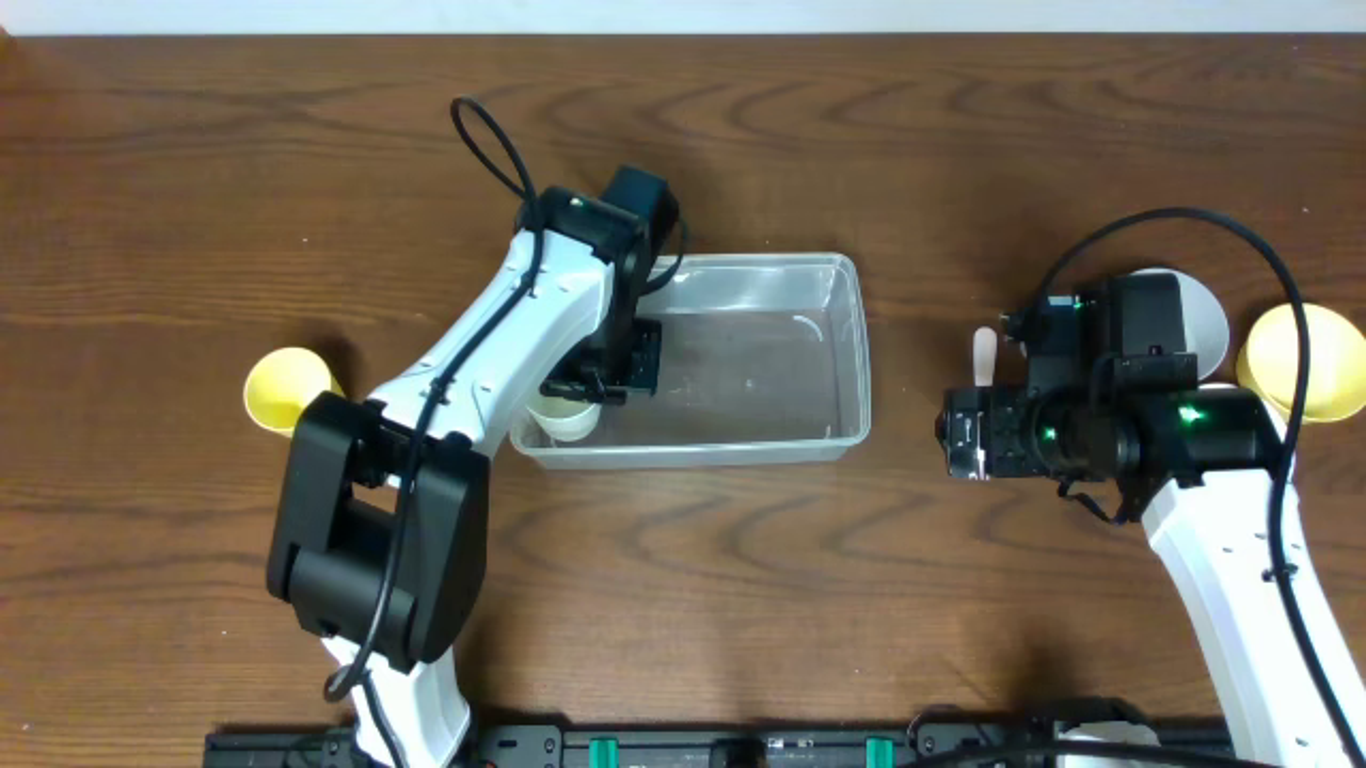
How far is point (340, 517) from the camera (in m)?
0.499
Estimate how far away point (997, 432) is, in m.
0.690
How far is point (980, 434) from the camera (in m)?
0.710
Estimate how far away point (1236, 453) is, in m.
0.507
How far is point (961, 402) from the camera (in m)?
0.708
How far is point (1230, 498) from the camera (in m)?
0.493
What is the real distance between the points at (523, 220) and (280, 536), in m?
0.235
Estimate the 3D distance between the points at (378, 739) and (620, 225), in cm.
36.1
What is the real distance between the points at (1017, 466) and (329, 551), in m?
0.463
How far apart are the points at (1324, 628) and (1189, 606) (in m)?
0.063
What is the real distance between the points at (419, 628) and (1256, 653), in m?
0.395
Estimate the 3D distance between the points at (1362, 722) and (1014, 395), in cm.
30.6
